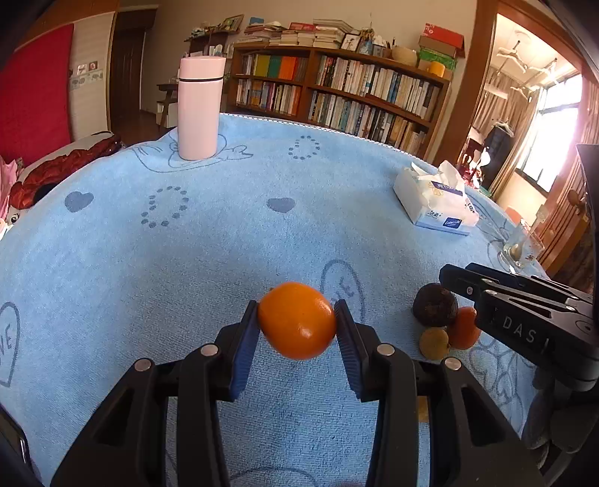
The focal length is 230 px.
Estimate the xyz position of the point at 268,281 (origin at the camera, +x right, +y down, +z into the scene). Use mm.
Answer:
(-23, 27, 181)

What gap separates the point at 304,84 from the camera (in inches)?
47.71

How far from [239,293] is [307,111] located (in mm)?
1503

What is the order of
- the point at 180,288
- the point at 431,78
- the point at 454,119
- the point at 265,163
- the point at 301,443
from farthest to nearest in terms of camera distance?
the point at 454,119
the point at 431,78
the point at 265,163
the point at 180,288
the point at 301,443

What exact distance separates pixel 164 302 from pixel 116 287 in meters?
0.045

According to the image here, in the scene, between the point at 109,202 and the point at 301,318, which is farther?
the point at 109,202

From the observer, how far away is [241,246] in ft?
0.651

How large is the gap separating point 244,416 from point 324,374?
5.9cm

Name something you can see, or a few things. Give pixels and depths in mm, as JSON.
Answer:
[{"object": "round glossy orange fruit", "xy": [297, 320], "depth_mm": 100}]

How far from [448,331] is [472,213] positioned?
0.222 metres

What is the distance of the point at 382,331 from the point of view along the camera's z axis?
167 millimetres

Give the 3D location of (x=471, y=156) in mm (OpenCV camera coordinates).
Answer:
(2230, -1155, 2157)

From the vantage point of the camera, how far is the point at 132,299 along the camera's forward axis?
13.7 centimetres

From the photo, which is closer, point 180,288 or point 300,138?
point 180,288

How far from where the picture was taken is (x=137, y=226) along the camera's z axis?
0.587 ft

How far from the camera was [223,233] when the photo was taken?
204 millimetres

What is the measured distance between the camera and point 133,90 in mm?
2996

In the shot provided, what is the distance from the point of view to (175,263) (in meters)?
0.170
